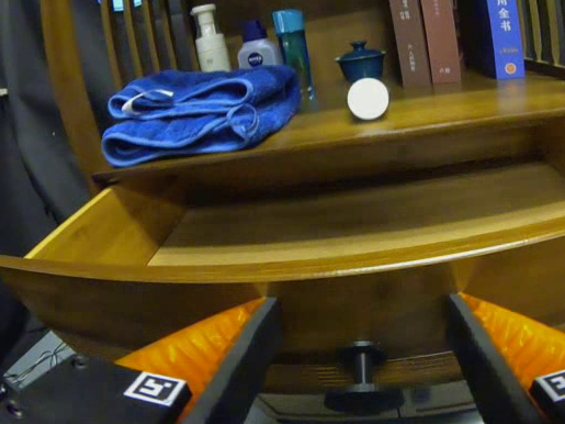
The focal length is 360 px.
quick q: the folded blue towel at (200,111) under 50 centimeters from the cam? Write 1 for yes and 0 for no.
1

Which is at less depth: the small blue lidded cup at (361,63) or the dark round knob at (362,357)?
dark round knob

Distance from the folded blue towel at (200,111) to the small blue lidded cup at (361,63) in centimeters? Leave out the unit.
26.1

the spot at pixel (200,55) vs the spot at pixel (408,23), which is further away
spot at pixel (200,55)

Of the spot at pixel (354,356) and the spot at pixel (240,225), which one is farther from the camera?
spot at pixel (240,225)

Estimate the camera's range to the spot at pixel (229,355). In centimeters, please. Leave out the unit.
10.5

